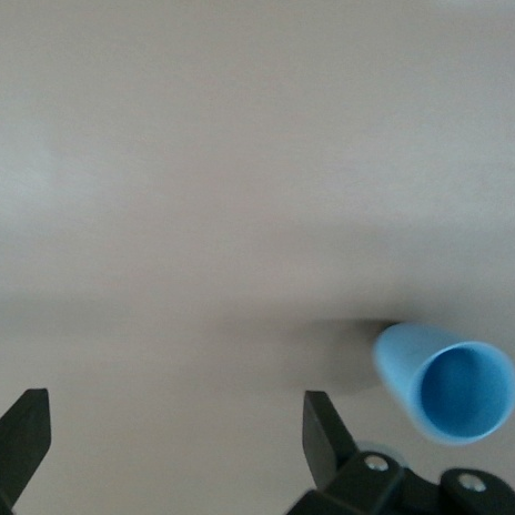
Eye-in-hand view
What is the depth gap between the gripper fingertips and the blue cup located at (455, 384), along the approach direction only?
Close to 20.9 cm.

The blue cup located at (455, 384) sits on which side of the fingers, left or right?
Pretty sure it's right.

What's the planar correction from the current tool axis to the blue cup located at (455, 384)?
The gripper should go 23.4 cm right and 7.3 cm down.

